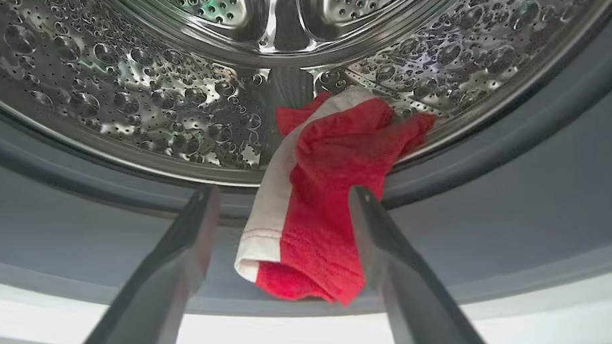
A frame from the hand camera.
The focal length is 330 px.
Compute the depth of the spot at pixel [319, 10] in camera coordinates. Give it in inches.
16.2 inches
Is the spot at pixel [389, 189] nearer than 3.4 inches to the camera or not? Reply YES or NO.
NO
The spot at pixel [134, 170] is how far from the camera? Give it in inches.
8.0 inches
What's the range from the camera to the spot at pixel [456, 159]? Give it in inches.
7.0 inches
